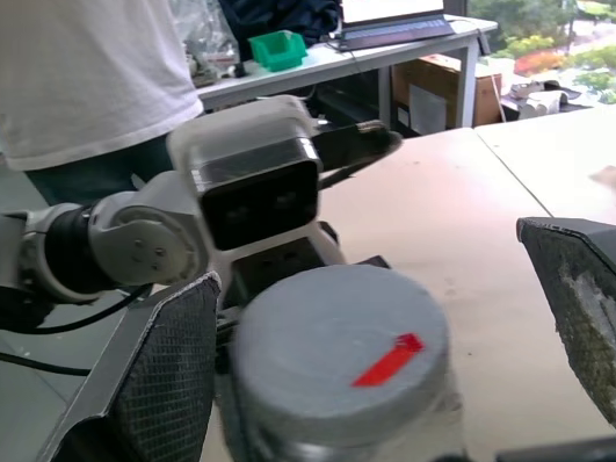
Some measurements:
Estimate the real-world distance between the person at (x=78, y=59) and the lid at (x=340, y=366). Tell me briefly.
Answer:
I'd say 943 mm.
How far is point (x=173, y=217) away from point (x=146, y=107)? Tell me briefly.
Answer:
My estimate is 730 mm.
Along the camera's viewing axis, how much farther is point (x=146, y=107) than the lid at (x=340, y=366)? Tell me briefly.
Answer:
817 mm behind.
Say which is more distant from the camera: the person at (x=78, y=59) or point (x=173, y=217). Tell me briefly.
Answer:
It's the person at (x=78, y=59).
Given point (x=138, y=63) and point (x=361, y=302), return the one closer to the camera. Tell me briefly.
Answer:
Closer: point (x=361, y=302)
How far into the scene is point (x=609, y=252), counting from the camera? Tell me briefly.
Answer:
I'd say 71 mm.
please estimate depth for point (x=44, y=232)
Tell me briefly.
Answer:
279 mm or so.
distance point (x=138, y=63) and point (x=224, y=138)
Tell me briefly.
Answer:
Approximately 846 mm.
